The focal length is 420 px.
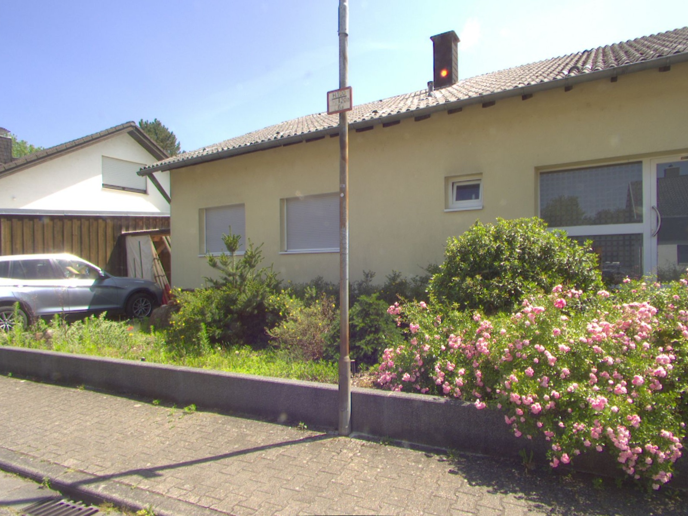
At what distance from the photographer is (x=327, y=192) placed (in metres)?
9.09

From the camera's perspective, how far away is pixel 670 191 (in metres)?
6.28

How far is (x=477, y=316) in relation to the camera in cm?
400

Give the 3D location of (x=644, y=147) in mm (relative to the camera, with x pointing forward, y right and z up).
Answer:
(6155, 4369, 1548)

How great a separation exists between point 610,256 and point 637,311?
3.76m

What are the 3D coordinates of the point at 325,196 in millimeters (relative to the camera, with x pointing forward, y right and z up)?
(9303, -405, 1294)

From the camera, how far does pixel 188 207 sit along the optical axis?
37.6 feet

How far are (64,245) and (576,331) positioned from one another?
13.4m

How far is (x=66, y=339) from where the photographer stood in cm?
692

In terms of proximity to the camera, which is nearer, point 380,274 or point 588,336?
point 588,336

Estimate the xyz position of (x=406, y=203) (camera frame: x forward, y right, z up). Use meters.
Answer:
(8.08, 1.20, 1.00)

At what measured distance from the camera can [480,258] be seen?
15.6 feet

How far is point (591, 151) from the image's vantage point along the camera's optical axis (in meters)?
6.51

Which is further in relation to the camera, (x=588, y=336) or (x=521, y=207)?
(x=521, y=207)

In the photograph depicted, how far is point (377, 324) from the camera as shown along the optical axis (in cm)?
522

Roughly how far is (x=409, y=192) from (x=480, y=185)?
1.30m

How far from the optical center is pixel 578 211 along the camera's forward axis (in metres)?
6.95

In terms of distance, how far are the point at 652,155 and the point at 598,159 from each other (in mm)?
691

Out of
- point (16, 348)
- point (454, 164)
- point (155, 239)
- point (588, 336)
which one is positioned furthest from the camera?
point (155, 239)

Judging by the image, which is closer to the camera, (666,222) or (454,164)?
(666,222)

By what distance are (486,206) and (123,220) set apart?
38.2ft

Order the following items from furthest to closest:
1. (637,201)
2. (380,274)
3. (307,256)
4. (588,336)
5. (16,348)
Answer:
(307,256) > (380,274) > (637,201) > (16,348) > (588,336)

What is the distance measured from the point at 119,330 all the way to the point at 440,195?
21.8ft
